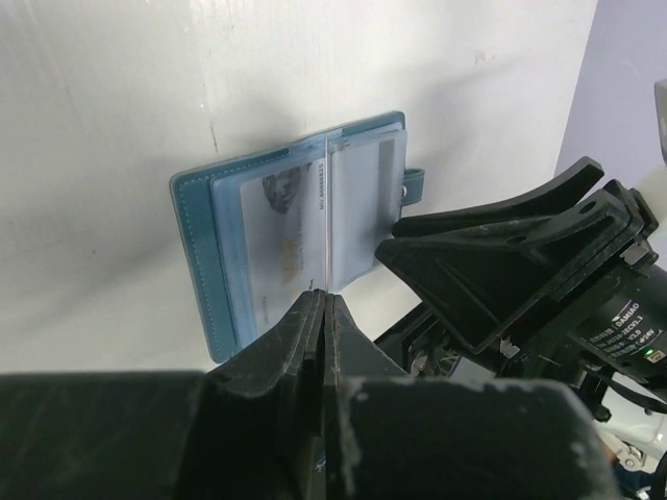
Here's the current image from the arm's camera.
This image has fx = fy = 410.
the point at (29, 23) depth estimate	117 mm
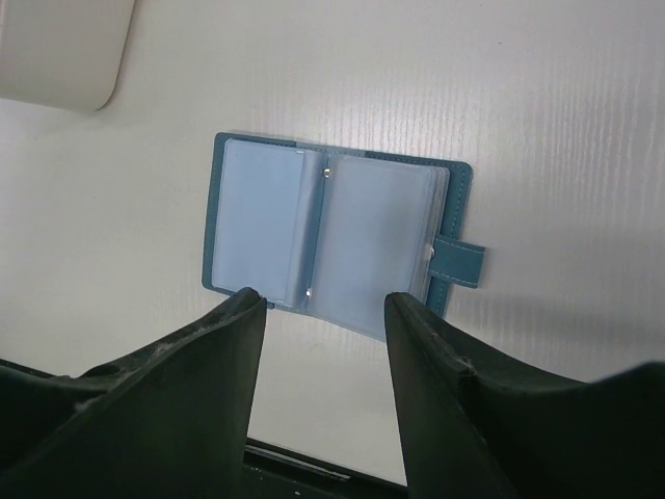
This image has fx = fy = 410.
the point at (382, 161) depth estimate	213 mm
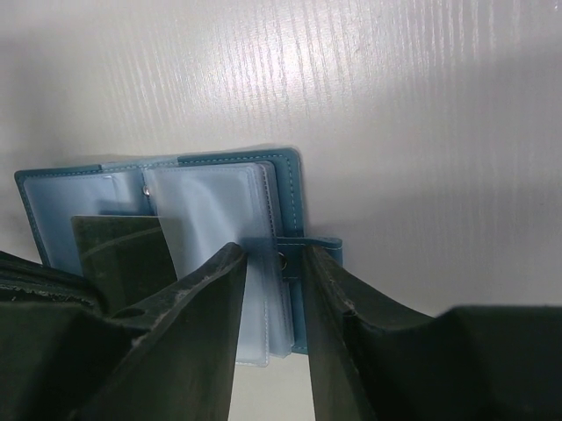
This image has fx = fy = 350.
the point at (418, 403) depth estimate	41 mm
